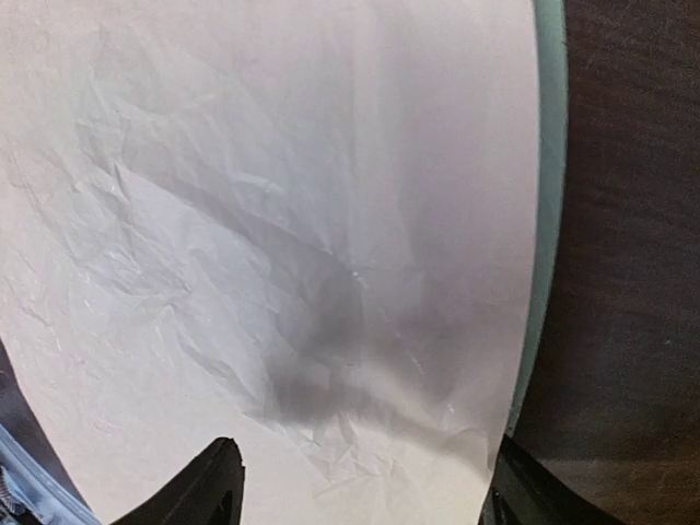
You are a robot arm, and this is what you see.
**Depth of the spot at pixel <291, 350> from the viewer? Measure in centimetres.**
9.9

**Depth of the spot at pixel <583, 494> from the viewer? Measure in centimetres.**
8.9

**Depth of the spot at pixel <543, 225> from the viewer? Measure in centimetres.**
7.2

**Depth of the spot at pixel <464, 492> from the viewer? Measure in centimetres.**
10.0

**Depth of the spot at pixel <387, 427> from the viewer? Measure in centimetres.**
9.8

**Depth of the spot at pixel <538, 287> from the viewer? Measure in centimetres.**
7.7

